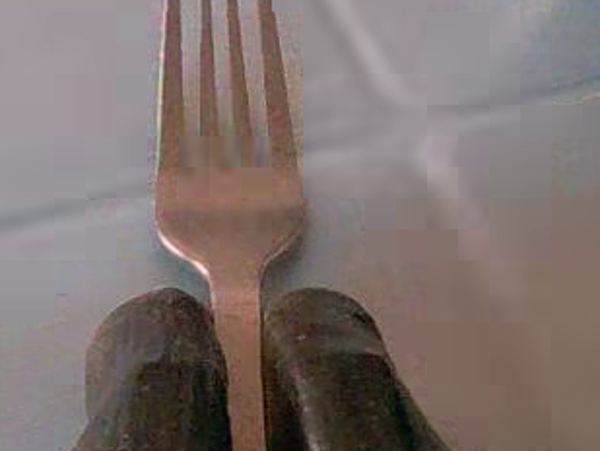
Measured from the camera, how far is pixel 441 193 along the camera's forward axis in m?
0.134

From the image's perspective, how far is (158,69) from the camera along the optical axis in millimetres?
148

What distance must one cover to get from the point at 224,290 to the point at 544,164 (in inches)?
2.43

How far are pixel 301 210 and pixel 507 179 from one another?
0.036 metres

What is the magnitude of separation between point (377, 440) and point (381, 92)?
9.2 centimetres

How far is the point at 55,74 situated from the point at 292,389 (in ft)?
0.314

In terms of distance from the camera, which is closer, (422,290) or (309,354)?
(309,354)

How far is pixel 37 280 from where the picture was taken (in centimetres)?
11.5

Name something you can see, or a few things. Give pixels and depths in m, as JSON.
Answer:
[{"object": "metal fork", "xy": [230, 207], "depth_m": 0.125}]

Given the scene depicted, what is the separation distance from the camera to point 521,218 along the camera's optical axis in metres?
0.131

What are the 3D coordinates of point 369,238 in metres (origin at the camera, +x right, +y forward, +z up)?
(0.011, 0.128, -0.002)

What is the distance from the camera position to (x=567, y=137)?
0.476 feet

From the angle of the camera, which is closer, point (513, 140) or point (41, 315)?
point (41, 315)

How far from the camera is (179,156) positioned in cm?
13.2

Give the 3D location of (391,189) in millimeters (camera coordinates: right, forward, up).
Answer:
(15, 134, 6)

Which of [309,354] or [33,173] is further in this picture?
[33,173]

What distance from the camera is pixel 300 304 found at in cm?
9.3

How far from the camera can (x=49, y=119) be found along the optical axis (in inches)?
5.45
